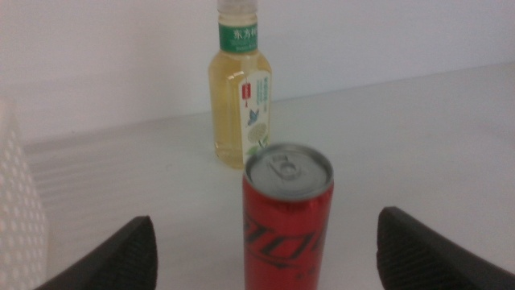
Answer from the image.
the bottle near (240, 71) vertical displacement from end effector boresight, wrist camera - 7 mm up
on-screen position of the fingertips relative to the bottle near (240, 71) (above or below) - Below
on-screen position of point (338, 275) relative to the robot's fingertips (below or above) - Below
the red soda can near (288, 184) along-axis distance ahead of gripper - 94 mm
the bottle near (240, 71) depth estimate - 385 mm
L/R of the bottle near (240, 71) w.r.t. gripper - Left
